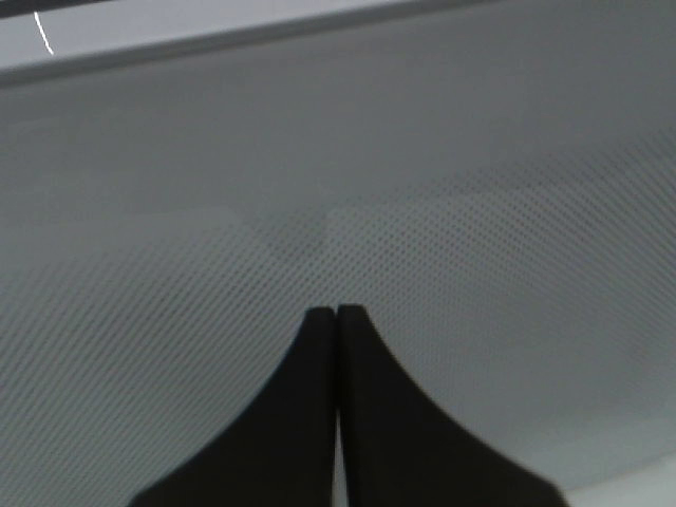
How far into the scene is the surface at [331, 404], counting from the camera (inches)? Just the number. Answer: 3
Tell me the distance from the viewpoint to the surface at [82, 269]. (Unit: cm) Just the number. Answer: 16
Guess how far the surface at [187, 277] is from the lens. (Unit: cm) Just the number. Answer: 17
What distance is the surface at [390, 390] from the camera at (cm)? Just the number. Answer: 8
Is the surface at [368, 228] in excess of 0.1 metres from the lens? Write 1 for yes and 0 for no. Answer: 1
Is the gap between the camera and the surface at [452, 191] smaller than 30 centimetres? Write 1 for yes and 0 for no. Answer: 1
